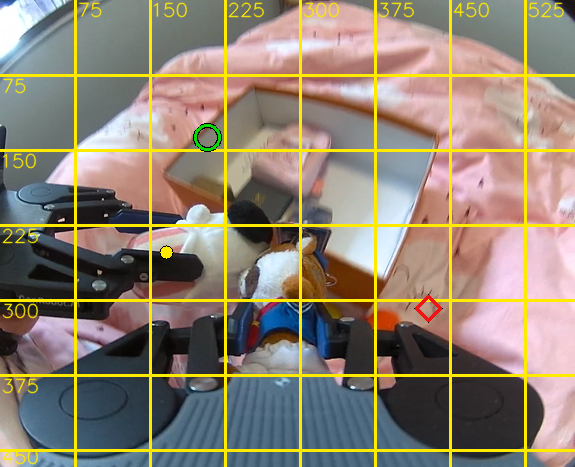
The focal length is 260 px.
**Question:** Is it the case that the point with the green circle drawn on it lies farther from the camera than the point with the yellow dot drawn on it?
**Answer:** Yes

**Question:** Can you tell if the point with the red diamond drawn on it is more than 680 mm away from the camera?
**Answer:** No

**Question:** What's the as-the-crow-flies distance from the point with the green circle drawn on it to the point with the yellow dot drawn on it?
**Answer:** 259 mm

